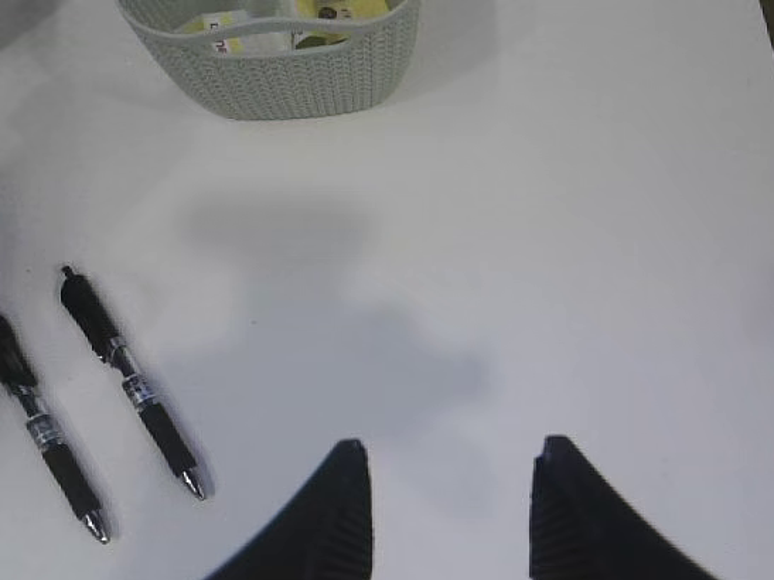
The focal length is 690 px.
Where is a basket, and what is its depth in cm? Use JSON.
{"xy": [347, 77], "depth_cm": 37.0}
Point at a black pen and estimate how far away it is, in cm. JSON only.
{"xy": [79, 297], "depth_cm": 36.7}
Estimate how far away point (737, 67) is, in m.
0.440
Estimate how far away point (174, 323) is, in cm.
37.5
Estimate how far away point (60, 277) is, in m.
0.380
